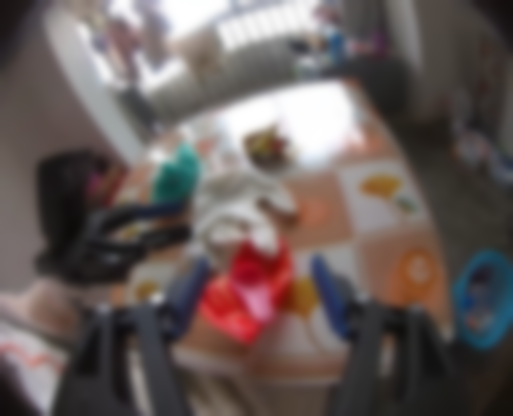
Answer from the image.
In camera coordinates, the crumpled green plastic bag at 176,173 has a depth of 27.6 centimeters.
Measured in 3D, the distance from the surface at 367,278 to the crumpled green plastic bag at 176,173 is 28.3 centimeters.
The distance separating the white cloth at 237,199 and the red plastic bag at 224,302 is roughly 14.1 centimeters.
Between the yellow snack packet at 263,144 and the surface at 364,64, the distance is 98.2 centimeters.
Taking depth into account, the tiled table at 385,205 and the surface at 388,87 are 115.0 centimeters apart.
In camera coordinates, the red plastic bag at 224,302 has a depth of 14.4 centimeters.
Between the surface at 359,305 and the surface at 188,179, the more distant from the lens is the surface at 188,179.
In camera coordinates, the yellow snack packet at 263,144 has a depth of 27.7 centimeters.
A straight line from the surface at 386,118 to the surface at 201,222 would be 127.8 centimeters long.
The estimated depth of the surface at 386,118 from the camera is 96.4 centimeters.
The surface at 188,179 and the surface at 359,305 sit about 28.8 centimeters from each other.
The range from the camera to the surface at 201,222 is 24.4 centimeters.
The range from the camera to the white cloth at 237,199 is 25.3 centimeters.
